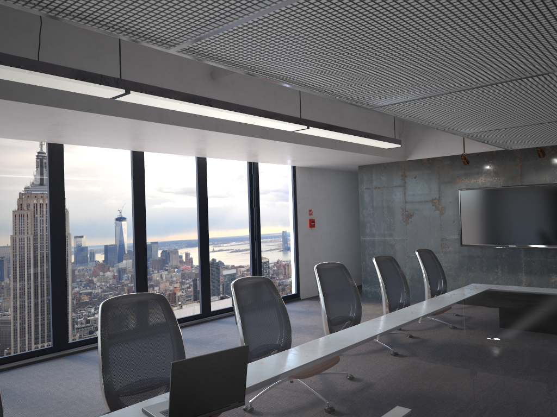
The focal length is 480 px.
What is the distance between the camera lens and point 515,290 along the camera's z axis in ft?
16.3

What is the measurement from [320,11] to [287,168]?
24.3 feet

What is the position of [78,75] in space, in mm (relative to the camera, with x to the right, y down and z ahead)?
(-1242, -824, 2989)

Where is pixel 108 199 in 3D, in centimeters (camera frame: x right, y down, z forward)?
(-225, -12, 639)

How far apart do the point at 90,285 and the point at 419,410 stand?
510 centimetres

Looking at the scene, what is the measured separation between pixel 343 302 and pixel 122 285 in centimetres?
355

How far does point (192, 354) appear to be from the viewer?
5691mm

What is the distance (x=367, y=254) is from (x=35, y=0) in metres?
8.21

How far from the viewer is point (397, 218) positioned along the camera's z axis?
882 cm

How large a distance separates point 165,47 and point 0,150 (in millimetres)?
4331

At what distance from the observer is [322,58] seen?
2.26 m

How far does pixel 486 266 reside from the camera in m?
7.81

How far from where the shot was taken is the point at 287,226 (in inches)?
357

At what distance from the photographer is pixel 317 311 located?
8.02 meters

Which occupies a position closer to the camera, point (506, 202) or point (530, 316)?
point (530, 316)

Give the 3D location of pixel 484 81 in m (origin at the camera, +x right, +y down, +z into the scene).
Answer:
(1.17, -0.72, 2.73)

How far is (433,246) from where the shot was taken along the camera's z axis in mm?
8379

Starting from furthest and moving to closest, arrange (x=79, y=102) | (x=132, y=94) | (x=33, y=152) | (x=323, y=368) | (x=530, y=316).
(x=33, y=152) → (x=79, y=102) → (x=530, y=316) → (x=132, y=94) → (x=323, y=368)

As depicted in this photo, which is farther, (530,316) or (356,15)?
(530,316)

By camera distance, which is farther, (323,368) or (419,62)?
(323,368)

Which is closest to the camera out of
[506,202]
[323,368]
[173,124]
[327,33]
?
[327,33]

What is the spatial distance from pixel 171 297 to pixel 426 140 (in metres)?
5.05

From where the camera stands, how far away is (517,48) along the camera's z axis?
2.20 m
